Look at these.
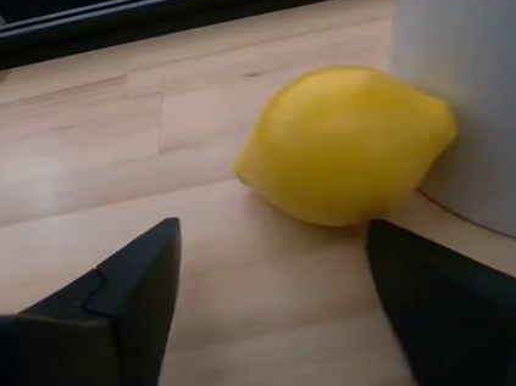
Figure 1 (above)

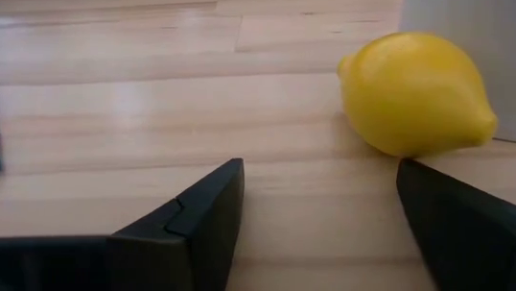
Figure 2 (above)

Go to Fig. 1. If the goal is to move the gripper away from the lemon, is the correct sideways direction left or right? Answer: left
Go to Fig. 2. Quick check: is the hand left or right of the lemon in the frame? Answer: left
